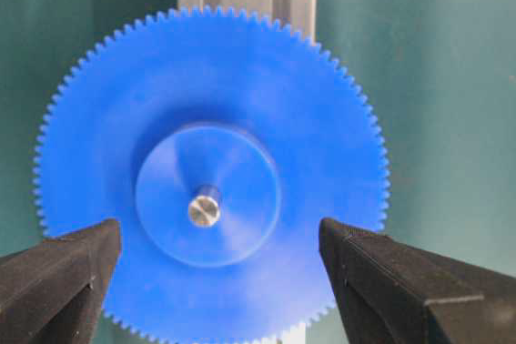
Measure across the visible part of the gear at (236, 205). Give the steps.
True size: about 14.3 cm
Opposite edges: (107, 37), (319, 313)
Apparent size = sqrt((319 - 107)^2 + (313 - 37)^2) = 348 px
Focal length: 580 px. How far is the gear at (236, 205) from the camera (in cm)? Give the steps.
Depth = focal length * true size / apparent size = 580 * 14.3 / 348 = 23.8 cm
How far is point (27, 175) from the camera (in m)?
0.294
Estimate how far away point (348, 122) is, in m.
0.230
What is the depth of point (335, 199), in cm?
23.7
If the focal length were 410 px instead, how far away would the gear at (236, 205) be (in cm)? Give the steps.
Depth = focal length * true size / apparent size = 410 * 14.3 / 348 = 16.8 cm
